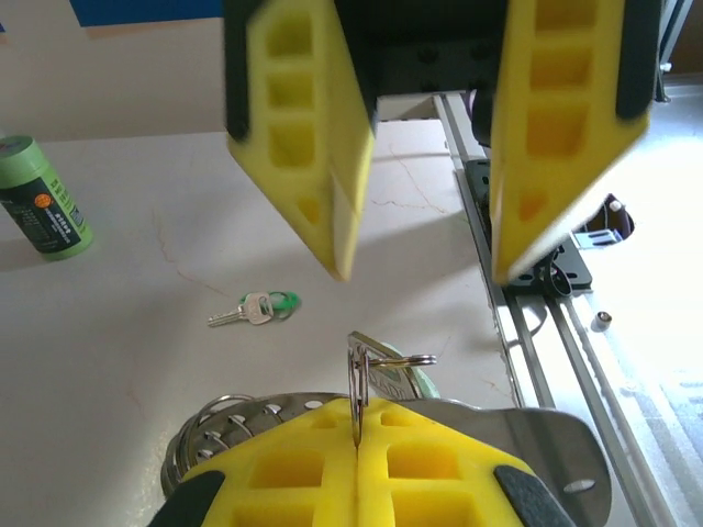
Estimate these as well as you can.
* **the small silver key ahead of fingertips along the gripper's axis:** 22.4 cm
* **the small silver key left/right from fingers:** Left by 7.8 cm
